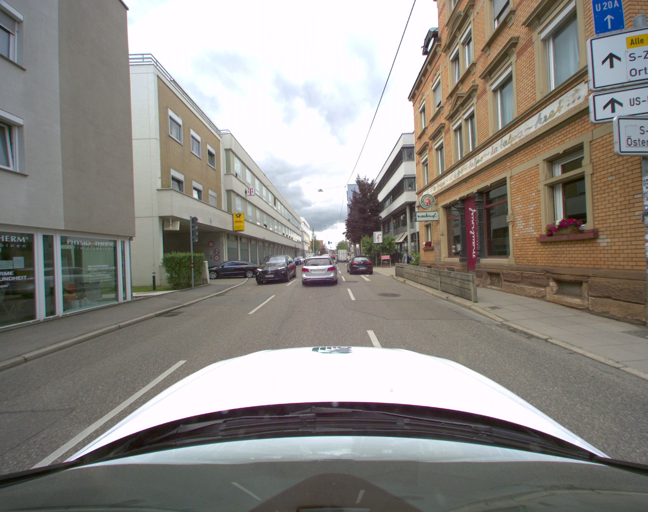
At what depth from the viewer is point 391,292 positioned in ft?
31.5

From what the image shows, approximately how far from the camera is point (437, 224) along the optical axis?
12948mm

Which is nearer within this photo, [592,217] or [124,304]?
[592,217]

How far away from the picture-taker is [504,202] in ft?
27.2

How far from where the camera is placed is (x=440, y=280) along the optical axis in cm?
903

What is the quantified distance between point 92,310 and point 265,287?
661 centimetres

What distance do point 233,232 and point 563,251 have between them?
22.9m

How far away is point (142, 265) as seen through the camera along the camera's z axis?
1439 centimetres

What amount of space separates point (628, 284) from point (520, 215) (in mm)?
3164

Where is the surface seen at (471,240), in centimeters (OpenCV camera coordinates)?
(608, -58, 1030)

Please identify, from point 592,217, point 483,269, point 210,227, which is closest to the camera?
point 592,217

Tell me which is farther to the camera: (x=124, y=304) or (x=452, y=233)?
(x=452, y=233)

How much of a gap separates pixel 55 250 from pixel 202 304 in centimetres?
429

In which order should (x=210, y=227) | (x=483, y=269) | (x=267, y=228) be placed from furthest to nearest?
(x=267, y=228) → (x=210, y=227) → (x=483, y=269)

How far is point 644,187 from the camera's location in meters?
4.54

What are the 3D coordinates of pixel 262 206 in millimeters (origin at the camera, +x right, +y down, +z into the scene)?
(-9152, -6585, 33590)

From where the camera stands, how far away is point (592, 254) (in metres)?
5.34

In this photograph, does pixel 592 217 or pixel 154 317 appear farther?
pixel 154 317

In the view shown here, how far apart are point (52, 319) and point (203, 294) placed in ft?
16.1

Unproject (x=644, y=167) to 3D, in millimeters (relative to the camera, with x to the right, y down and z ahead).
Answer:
(5904, -1612, 4536)

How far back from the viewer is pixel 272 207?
3925 cm

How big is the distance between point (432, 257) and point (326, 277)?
6.50m

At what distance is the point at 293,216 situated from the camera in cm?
6363
